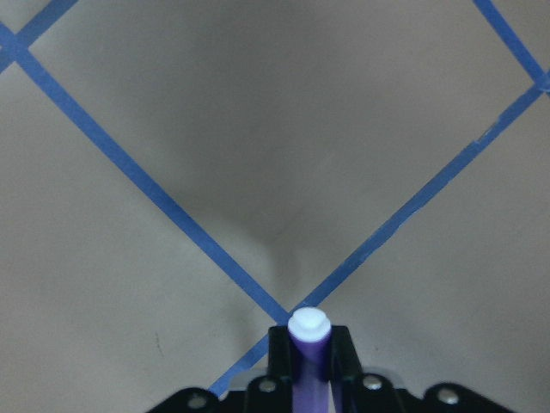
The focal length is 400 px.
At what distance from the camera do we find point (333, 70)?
0.256 meters

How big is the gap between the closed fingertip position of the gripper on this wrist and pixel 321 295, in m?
0.112

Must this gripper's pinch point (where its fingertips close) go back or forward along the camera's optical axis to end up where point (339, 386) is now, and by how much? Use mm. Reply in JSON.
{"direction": "back", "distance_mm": 48}

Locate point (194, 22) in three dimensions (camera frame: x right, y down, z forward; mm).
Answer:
(-51, -113, 244)

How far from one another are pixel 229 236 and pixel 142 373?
0.108 metres

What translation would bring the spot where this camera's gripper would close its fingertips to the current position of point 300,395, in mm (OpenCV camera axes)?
(-6, -6, -52)

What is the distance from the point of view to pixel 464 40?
262 millimetres

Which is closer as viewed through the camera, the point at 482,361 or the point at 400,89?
the point at 400,89

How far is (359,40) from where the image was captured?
255 millimetres

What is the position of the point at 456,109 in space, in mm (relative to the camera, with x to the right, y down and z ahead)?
(120, -66, 267)

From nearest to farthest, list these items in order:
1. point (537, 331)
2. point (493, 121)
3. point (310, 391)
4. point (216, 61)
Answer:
1. point (310, 391)
2. point (216, 61)
3. point (493, 121)
4. point (537, 331)

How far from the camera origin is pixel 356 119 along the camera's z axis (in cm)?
26.1

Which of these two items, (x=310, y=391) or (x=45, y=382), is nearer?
(x=310, y=391)

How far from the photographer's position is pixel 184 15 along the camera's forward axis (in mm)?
243

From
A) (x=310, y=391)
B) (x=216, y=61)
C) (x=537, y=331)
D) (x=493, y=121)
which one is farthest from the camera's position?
(x=537, y=331)

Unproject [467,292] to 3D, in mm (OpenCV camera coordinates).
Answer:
(135, 59, 282)

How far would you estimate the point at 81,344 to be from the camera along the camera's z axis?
0.846 feet

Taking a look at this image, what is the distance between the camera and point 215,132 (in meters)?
0.252

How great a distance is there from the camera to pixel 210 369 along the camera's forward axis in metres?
0.269

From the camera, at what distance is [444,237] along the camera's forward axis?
0.276 metres

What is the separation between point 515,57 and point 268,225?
20.1 cm

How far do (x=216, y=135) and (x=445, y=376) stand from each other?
234mm

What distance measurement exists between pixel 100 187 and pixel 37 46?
90 millimetres

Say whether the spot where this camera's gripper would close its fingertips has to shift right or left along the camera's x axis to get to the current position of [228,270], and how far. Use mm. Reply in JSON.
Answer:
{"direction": "left", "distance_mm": 45}

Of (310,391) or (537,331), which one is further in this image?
(537,331)

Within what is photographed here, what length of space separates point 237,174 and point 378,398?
6.88 inches
